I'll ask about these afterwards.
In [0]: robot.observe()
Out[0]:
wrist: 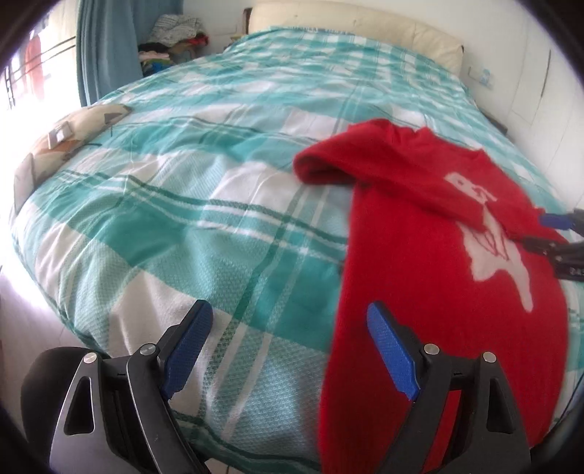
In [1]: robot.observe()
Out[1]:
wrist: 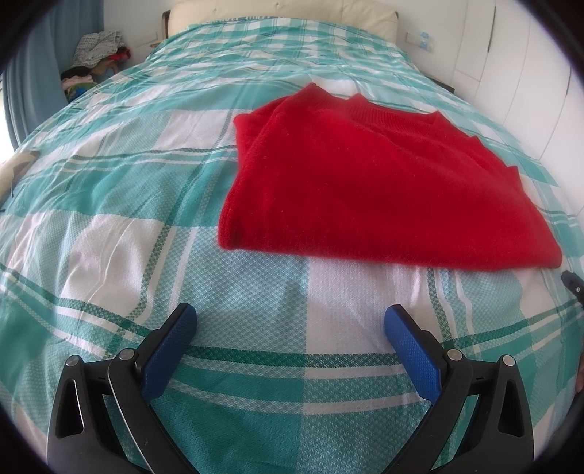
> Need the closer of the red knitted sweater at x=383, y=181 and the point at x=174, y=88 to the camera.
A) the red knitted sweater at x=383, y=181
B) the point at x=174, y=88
A
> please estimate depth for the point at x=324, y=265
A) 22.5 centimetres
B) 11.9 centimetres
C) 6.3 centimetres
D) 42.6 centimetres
B
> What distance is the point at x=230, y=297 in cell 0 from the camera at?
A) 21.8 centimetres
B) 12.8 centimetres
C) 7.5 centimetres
B
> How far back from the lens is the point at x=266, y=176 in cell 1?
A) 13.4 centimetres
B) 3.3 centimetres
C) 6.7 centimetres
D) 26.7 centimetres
A
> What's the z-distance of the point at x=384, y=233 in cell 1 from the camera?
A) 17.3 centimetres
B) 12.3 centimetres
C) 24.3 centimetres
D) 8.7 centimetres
B
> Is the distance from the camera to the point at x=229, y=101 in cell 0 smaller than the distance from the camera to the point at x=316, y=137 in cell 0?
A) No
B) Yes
A
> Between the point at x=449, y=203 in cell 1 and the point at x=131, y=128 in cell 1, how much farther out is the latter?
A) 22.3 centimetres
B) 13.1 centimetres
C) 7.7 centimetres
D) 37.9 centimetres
C
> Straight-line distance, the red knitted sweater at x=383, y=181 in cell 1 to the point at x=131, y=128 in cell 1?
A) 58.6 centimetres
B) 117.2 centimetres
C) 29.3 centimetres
C
